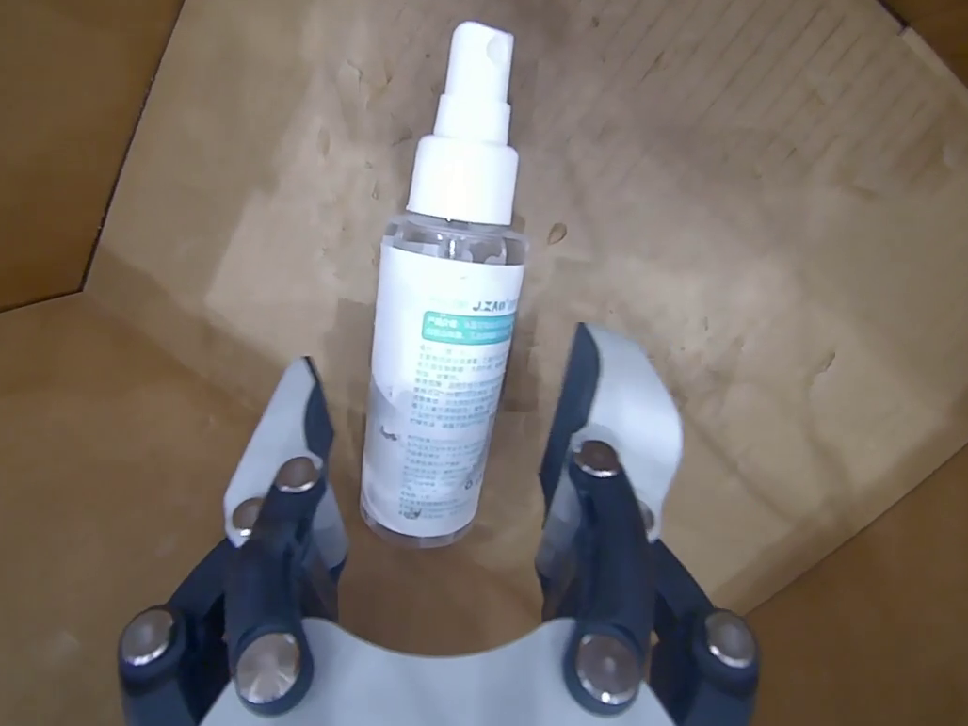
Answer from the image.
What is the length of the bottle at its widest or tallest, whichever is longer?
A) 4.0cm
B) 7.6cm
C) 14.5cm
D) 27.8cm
C

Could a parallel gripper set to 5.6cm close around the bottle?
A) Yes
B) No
A

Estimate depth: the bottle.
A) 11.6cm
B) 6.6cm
A

